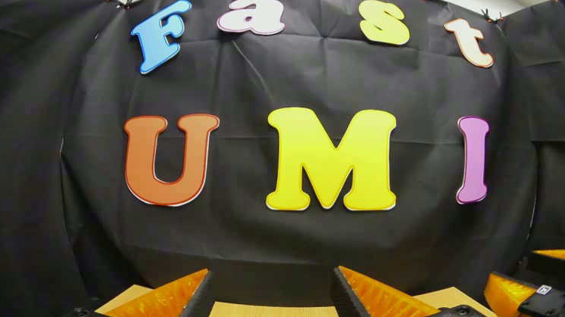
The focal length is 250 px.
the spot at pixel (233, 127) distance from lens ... 65.2 centimeters
